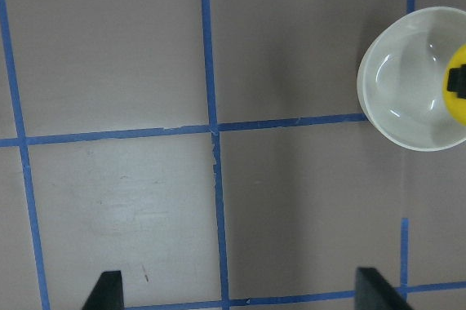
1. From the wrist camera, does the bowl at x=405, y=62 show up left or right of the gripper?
right
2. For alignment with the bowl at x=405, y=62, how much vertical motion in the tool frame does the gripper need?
up: 11.8 centimeters
